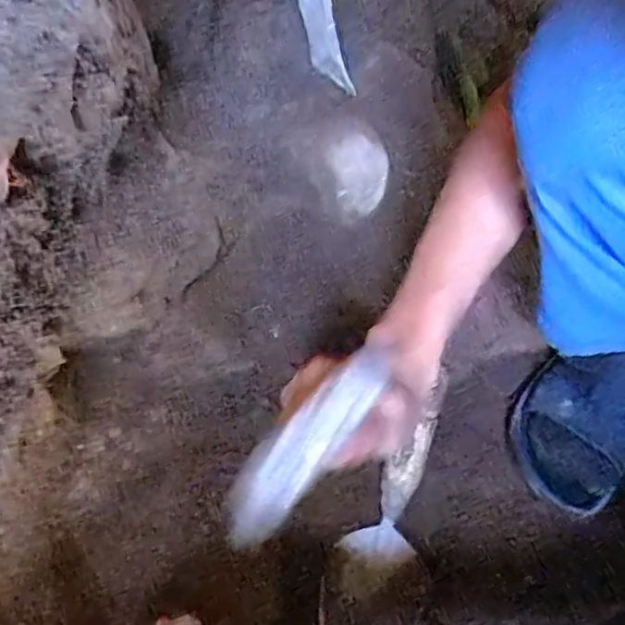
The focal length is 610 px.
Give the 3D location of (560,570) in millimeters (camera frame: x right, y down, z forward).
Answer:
(210, 219, 519)

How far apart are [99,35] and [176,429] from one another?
31.1cm

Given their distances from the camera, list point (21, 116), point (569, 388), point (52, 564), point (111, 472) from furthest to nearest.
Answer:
1. point (569, 388)
2. point (111, 472)
3. point (52, 564)
4. point (21, 116)

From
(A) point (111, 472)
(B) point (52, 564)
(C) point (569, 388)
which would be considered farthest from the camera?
(C) point (569, 388)

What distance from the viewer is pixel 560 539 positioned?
0.529 metres

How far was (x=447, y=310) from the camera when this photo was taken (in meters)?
0.423

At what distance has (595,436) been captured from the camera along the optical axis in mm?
535

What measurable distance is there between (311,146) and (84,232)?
0.716ft

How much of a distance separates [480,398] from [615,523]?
0.153 metres

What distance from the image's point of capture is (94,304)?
17.16 inches

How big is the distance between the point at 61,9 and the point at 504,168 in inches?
11.93

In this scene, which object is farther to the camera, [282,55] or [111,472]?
[282,55]

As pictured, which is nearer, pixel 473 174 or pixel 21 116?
pixel 21 116

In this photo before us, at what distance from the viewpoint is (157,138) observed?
1.612 ft

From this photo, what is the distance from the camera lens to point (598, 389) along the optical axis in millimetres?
541

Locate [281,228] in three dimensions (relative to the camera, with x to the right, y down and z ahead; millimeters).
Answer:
(-28, -75, 550)

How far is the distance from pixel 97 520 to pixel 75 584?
48 millimetres

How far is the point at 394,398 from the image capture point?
0.383 m

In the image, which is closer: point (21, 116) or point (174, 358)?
point (21, 116)

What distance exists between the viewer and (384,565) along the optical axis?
1.800 ft

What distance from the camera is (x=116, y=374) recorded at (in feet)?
1.672

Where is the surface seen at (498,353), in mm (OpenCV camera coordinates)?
(187, 41, 615)
